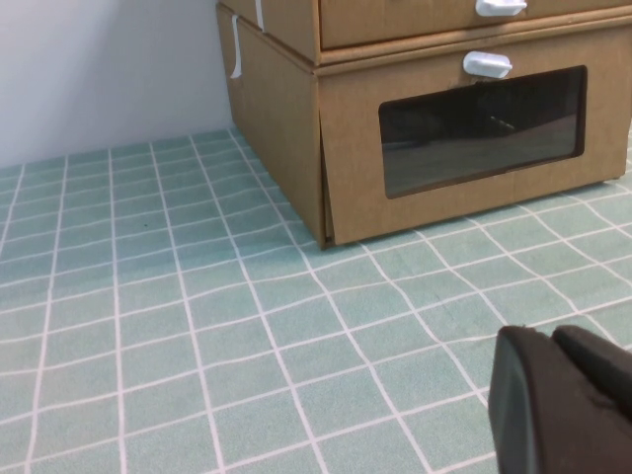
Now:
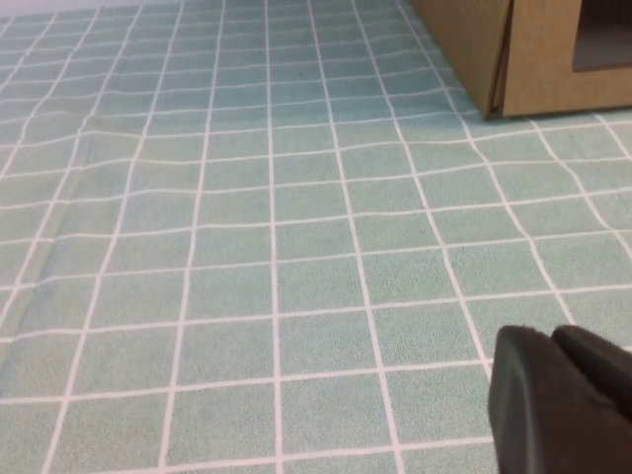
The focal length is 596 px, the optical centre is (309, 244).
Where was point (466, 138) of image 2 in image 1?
[307, 270]
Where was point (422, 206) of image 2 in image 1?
[270, 347]
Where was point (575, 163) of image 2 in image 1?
[403, 281]
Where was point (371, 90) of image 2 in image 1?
[216, 232]
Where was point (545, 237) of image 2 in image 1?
[383, 360]
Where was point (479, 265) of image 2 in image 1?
[327, 400]
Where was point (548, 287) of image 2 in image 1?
[391, 412]
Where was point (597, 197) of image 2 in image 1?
[425, 312]
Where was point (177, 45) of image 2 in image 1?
[17, 211]
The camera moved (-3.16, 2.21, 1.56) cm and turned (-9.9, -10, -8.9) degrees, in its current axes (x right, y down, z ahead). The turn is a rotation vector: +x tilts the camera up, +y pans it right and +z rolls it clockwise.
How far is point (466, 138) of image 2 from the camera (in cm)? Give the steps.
In image 1: (307, 270)
Lens distortion: small
With the camera's turn undone = (307, 270) rotated by (9.9, 10, 8.9) degrees = (416, 174)
Disparity in x = 416 - 466 = -50 px
Pixels from centre = 416 - 309 = 107 px
Depth = (focal length × move right - pixels from centre × move ahead) / disparity = (596 × (-3.16) - 107 × 1.56) / (-50) = (-1883.36 - 166.92) / (-50) = -2050.28 / (-50) = 41.0 cm
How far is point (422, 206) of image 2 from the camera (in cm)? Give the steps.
In image 1: (270, 347)
Lens distortion: small
With the camera's turn undone = (270, 347) rotated by (9.9, 10, 8.9) degrees = (367, 244)
Disparity in x = 367 - 422 = -55 px
Pixels from centre = 367 - 309 = 58 px
Depth = (focal length × move right - pixels from centre × move ahead) / disparity = (596 × (-3.16) - 58 × 1.56) / (-55) = (-1883.36 - 90.48) / (-55) = -1973.84 / (-55) = 35.9 cm
